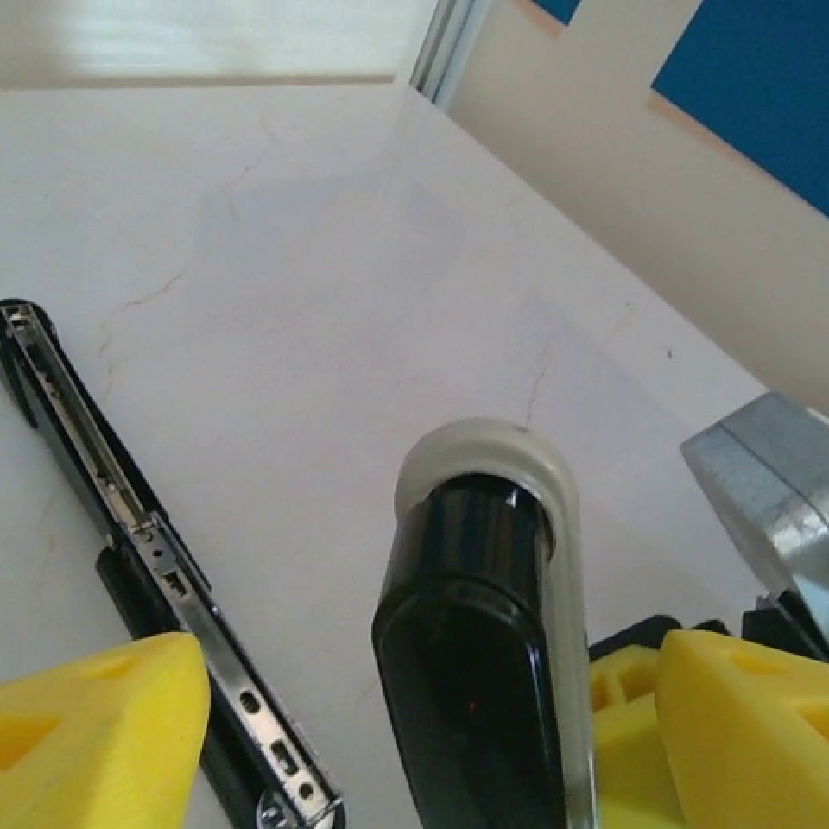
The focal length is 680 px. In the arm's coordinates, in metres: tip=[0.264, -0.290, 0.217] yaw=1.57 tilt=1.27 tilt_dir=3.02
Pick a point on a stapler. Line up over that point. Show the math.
Stapler: at (463, 648)
Going straight down, the gripper lands at: (399, 703)
Error right in the image ≈ 0.007 m
Error up in the image ≈ 0.005 m
Image right, in the arm's axes = (cos(yaw), sin(yaw)) = (cos(1.57), sin(1.57)) = (0.001, 1.000)
Image up, in the arm's axes = (-sin(yaw), cos(yaw)) = (-1.000, 0.001)
Move = error right · image right + error up · image up = 0.007 · (0.001, 1.000) + 0.005 · (-1.000, 0.001) = (-0.005, 0.007) m
Goal = tip + move = (0.264, -0.290) + (-0.005, 0.007) = (0.259, -0.283) m
Distance to move = √((-0.005)² + 0.007²) = 0.009 m
Lined up already (within 0.02 m)? 0.009 < 0.02, so yes
